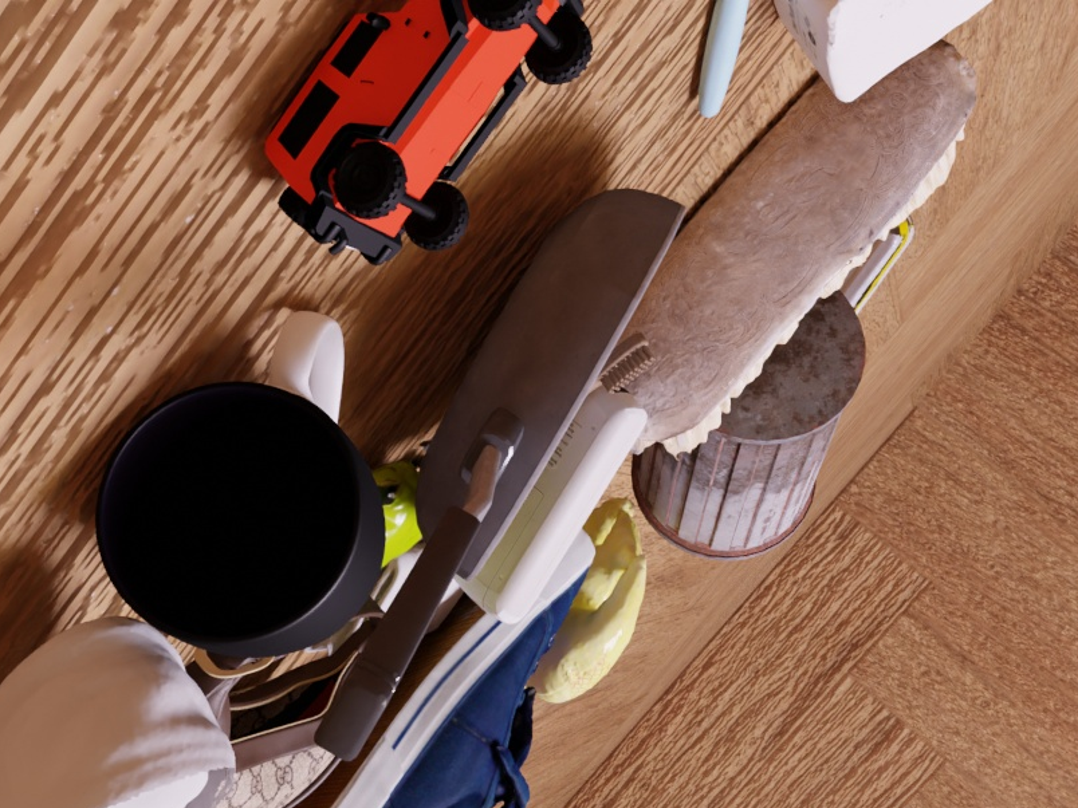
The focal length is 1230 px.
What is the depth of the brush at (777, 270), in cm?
66.4
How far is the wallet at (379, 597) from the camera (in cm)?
69.1
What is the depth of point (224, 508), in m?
0.383
